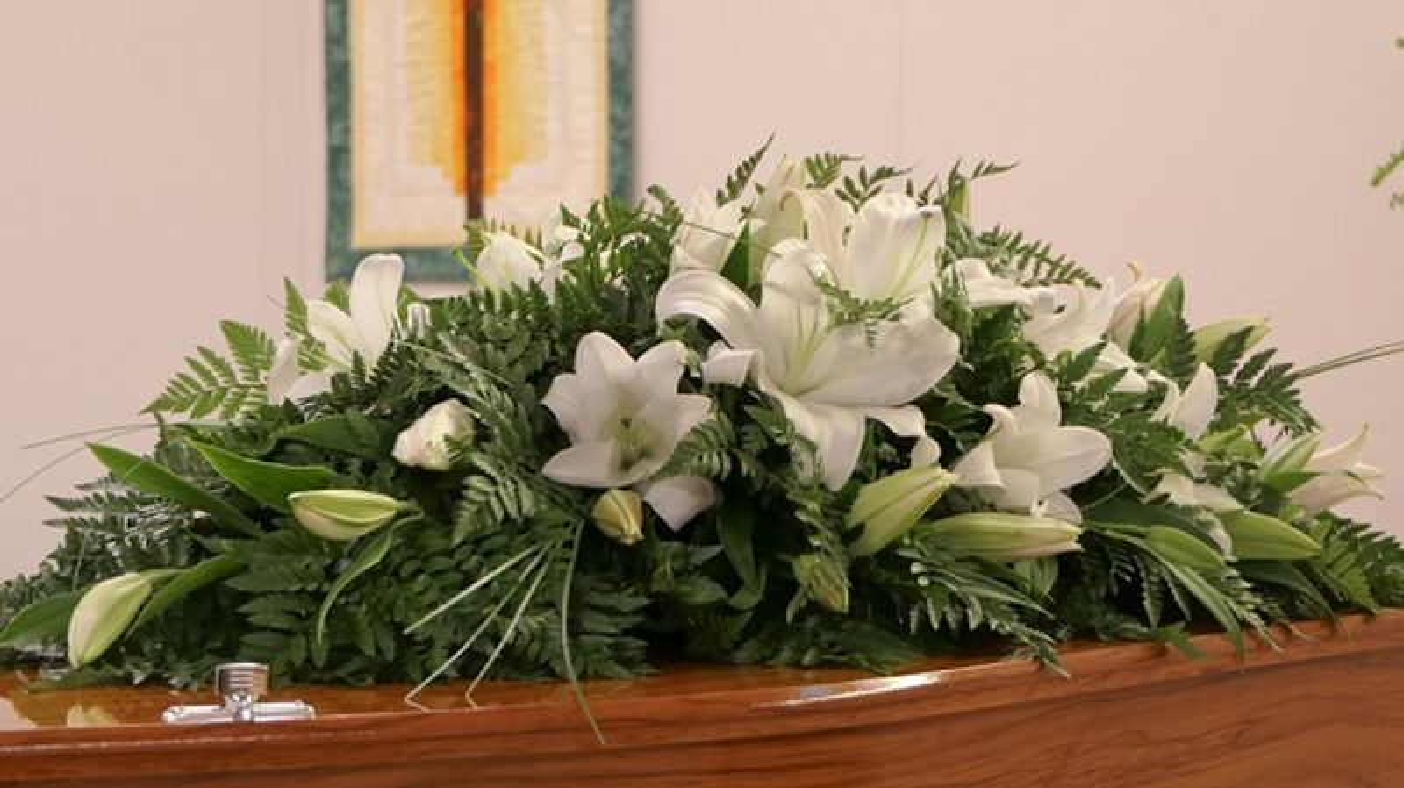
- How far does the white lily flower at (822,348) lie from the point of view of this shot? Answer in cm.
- approx. 200.3 cm
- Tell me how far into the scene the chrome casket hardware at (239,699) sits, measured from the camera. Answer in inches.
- approx. 67.4 in
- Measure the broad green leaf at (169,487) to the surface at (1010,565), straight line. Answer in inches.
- approx. 22.1 in
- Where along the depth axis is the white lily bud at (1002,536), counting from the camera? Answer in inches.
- approx. 79.1 in
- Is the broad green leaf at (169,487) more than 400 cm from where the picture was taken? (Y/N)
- N
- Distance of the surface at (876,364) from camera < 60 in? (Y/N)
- N
